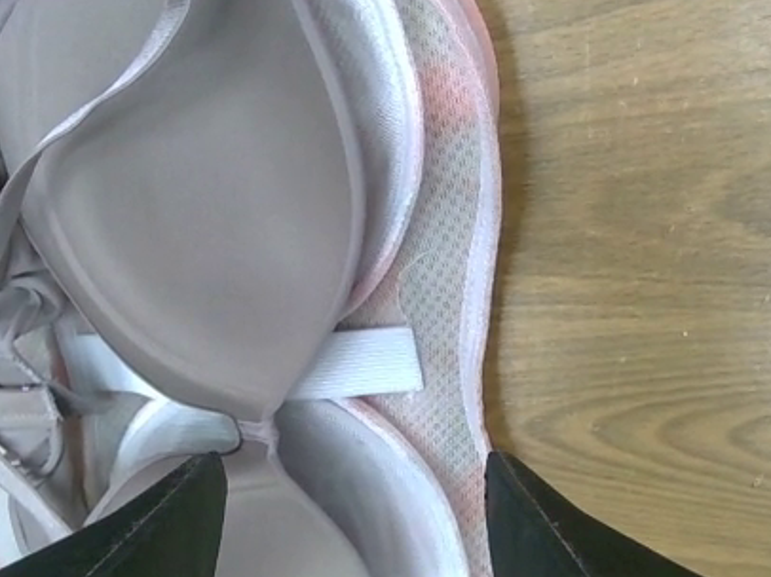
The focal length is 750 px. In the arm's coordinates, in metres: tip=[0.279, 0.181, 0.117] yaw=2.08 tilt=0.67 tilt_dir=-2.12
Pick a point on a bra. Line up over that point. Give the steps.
Bra: pixel (207, 200)
Spot straight below the gripper: (467, 354)
Offset right in the picture ≈ -0.074 m
Offset up in the picture ≈ 0.048 m
Picture right, in the arm's axes = (cos(yaw), sin(yaw)) = (cos(2.08), sin(2.08)) = (-0.487, 0.873)
Picture up, in the arm's axes = (-sin(yaw), cos(yaw)) = (-0.873, -0.487)
Move = offset right × picture right + offset up × picture up = -0.074 × (-0.487, 0.873) + 0.048 × (-0.873, -0.487) = (-0.006, -0.088) m
New position = tip + move = (0.279, 0.181) + (-0.006, -0.088) = (0.273, 0.093) m
Length of the move = √((-0.006)² + (-0.088)²) = 0.088 m
Already lined up (within 0.02 m)? 0.088 ≥ 0.02, so no
